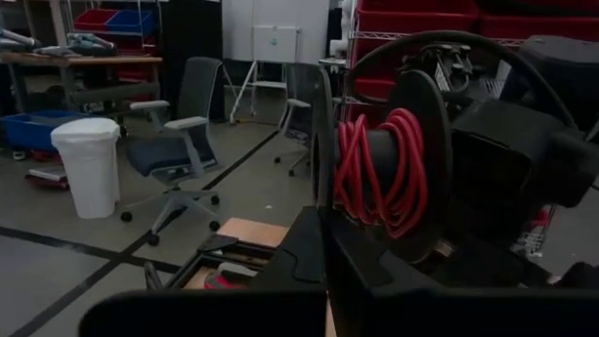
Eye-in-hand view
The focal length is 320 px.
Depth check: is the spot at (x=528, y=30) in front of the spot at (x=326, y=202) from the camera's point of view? Nope
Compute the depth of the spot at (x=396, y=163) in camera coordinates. 11.0 centimetres
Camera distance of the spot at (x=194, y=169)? 191.0 centimetres
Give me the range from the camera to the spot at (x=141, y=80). 357.1 centimetres
